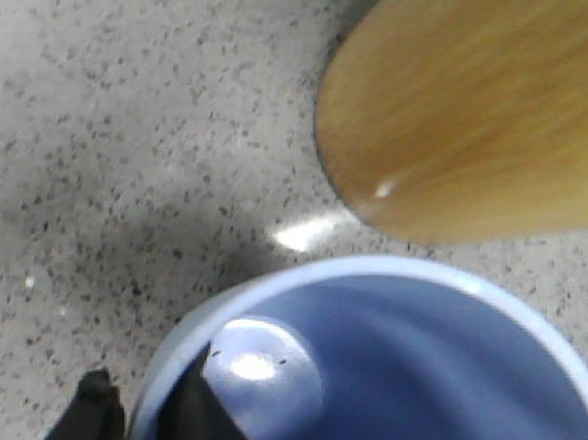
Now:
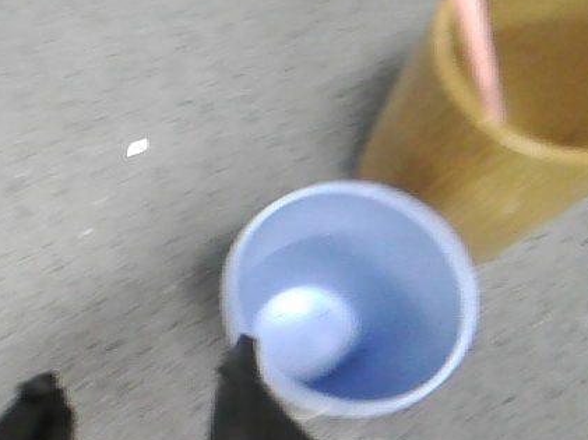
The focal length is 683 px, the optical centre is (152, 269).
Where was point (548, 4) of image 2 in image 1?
out of view
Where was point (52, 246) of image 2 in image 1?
out of view
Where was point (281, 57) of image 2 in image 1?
out of view
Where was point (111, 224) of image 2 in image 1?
out of view
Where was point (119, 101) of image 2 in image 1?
out of view
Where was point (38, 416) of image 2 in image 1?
on the gripper
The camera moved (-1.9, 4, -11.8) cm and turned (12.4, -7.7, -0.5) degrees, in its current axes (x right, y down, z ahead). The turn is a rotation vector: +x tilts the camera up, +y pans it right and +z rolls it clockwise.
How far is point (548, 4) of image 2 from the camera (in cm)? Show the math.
In image 1: out of view, so can't triangulate
Depth: about 23.6 cm
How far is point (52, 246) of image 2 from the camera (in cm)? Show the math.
In image 1: out of view, so can't triangulate
Depth: about 34.4 cm
